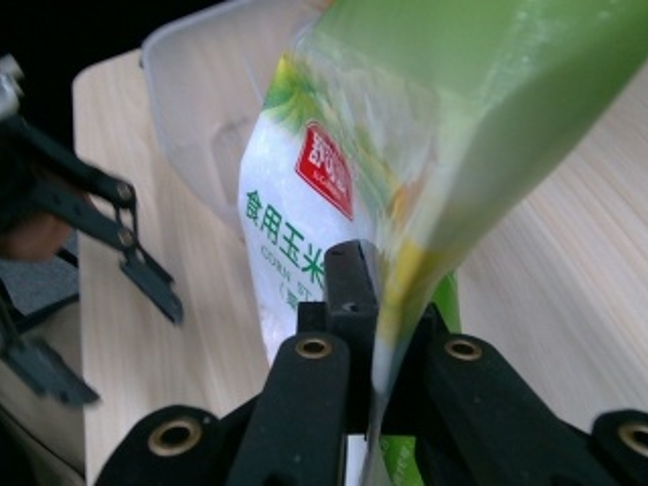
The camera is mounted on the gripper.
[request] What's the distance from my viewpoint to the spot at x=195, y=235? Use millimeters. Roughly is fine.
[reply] 331 mm
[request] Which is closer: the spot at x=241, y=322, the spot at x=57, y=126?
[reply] The spot at x=241, y=322
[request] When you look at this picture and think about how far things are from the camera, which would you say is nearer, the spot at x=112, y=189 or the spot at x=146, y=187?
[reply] The spot at x=112, y=189
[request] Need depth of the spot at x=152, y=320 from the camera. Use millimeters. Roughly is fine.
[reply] 300 mm
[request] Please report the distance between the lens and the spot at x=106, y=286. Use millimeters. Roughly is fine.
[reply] 320 mm
